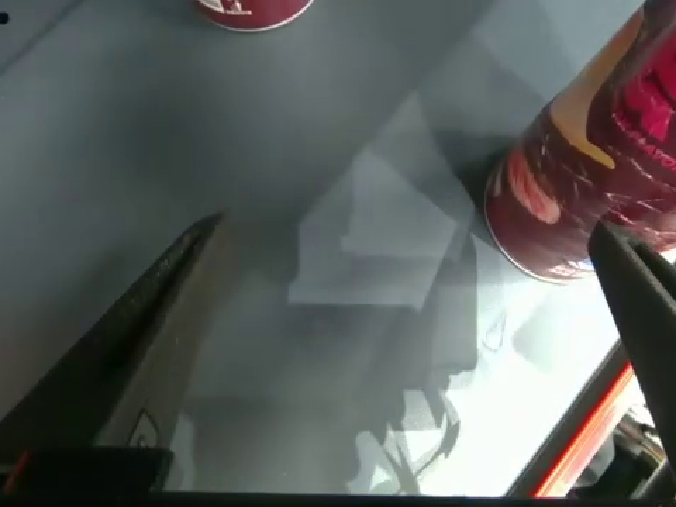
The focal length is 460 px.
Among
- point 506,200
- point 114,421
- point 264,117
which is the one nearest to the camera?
point 114,421

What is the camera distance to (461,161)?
7.76 inches

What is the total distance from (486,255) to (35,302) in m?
0.186

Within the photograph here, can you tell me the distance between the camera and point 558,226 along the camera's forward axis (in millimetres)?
141

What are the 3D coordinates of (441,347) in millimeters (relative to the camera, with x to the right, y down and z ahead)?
(42, 38, 184)

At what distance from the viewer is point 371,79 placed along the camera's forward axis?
205 mm

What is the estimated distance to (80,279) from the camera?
0.196m

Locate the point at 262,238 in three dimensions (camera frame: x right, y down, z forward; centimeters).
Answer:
(-3.1, -0.6, 19.5)

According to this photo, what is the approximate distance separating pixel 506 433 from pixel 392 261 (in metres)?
0.083

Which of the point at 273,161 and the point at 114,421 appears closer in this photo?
the point at 114,421

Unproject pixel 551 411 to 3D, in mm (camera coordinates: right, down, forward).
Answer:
(87, 64, 179)

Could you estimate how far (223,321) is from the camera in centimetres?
18.9

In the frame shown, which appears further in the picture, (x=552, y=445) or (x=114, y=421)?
(x=552, y=445)

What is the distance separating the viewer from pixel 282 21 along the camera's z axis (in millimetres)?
211

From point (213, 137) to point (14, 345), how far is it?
0.116 meters

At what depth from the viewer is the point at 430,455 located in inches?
6.97

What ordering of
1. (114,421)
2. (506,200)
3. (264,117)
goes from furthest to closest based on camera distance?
(264,117) → (506,200) → (114,421)

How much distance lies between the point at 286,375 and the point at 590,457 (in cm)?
12.7

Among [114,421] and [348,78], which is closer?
[114,421]

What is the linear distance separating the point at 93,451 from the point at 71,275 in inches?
5.89

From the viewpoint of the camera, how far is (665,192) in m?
0.097

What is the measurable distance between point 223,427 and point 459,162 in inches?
5.74

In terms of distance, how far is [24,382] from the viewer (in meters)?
0.189
